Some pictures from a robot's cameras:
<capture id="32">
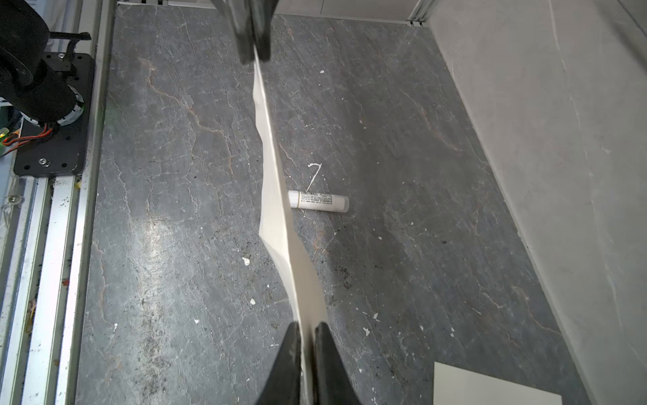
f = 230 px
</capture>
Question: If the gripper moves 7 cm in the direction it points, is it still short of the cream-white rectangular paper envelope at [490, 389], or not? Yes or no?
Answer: Yes

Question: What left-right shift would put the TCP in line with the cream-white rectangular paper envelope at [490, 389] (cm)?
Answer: 27.4 cm right

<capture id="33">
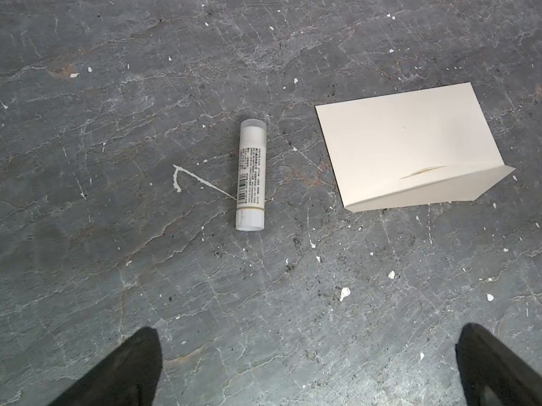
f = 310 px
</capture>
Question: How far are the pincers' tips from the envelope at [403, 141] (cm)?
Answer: About 29.2 cm

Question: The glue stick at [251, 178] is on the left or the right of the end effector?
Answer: Left

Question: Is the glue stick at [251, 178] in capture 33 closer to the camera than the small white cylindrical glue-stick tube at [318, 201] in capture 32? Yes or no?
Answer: Yes

